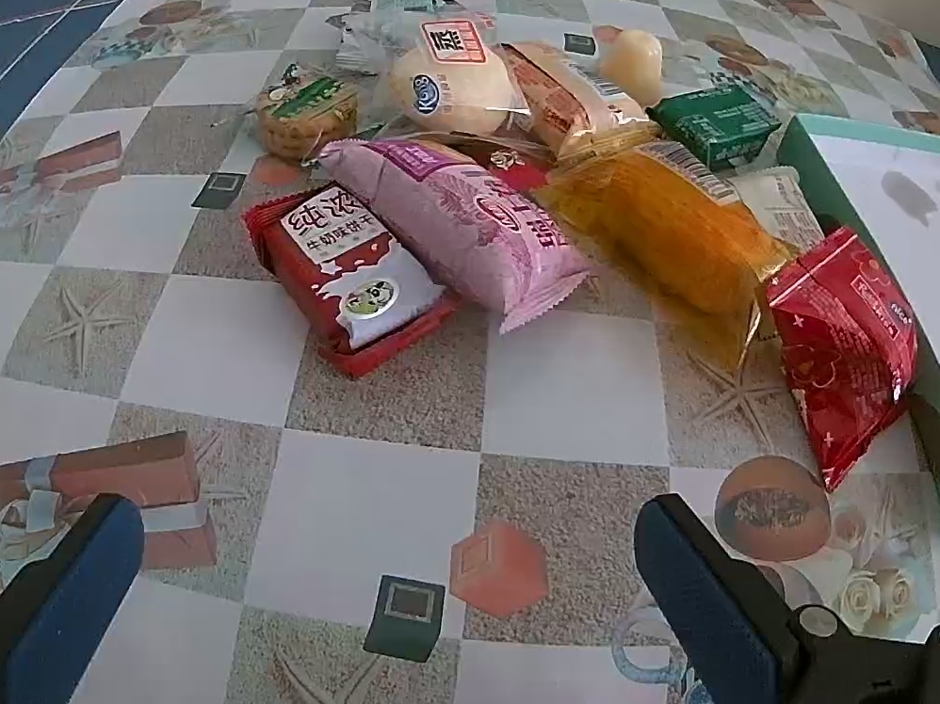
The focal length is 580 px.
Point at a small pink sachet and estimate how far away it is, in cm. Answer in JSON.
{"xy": [485, 240], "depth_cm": 18.1}
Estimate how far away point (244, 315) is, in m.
0.22
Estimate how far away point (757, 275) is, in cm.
16.9
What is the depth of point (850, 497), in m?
0.16
